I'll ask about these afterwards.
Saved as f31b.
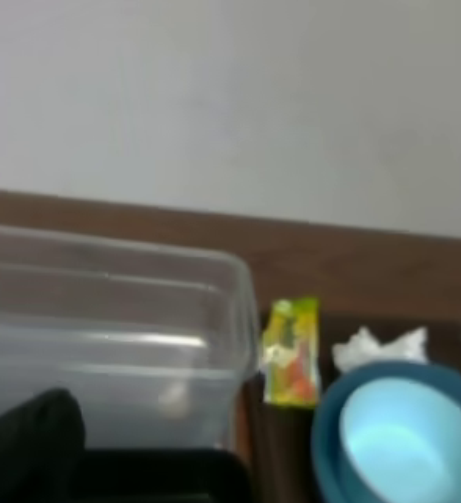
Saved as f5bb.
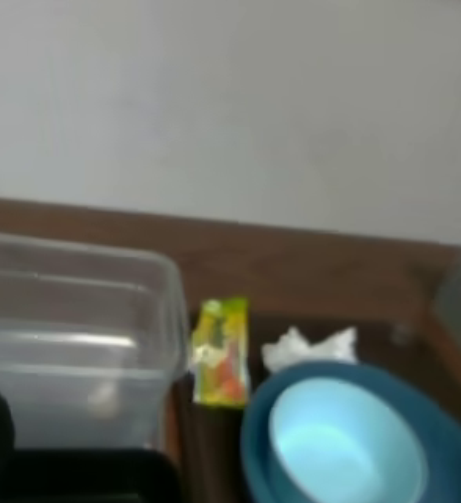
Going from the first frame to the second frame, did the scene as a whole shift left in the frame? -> yes
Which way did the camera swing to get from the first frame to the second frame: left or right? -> right
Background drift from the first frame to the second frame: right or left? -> left
